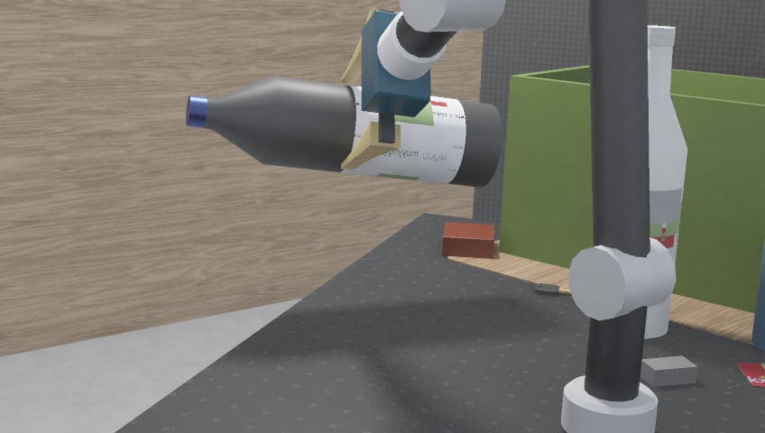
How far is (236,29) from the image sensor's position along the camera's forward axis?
356.7 centimetres

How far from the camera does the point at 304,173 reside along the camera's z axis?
386.4 centimetres

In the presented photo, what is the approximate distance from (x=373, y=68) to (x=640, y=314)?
29.9 centimetres

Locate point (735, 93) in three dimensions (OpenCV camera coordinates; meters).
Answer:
(0.451, -0.157, 1.340)

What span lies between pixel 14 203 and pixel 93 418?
2.482 feet

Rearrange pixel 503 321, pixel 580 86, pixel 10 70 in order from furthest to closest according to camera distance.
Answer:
pixel 10 70 → pixel 580 86 → pixel 503 321

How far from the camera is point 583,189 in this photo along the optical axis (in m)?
1.221

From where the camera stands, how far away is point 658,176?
39.18 inches

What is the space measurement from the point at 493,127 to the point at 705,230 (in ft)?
0.881

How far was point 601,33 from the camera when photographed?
2.490 ft

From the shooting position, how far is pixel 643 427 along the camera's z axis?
2.617ft

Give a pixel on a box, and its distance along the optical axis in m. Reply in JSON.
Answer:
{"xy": [468, 240], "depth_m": 1.277}

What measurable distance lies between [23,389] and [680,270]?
7.958ft

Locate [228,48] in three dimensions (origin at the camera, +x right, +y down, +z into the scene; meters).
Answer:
(-0.523, -0.572, 3.565)

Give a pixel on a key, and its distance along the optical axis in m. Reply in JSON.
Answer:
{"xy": [549, 289], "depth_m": 1.161}

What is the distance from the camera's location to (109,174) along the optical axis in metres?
3.409

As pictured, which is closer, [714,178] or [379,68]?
[379,68]

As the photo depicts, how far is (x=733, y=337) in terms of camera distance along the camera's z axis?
104.3 cm

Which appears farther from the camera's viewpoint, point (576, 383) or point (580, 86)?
point (580, 86)
